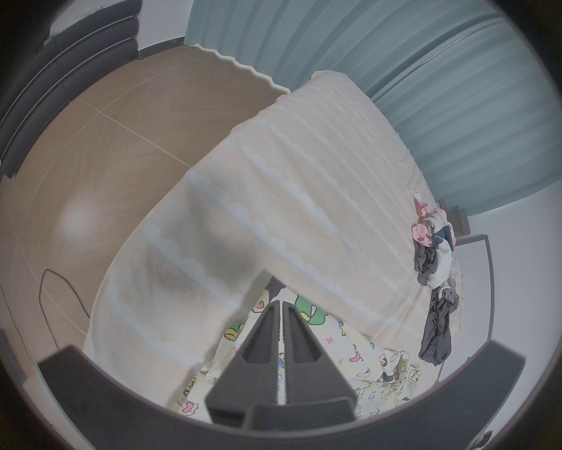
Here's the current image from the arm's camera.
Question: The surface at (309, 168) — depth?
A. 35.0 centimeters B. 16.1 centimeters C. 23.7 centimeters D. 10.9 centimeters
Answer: C

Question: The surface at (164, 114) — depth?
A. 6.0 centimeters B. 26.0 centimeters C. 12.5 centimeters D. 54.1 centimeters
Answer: D

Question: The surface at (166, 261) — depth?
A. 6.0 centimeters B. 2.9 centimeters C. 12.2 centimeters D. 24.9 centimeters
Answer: C

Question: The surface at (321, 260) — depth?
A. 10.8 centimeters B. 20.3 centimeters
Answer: B

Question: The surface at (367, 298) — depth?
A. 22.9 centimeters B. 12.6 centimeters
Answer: A

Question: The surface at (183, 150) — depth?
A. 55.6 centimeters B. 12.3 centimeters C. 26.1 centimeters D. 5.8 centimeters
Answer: A

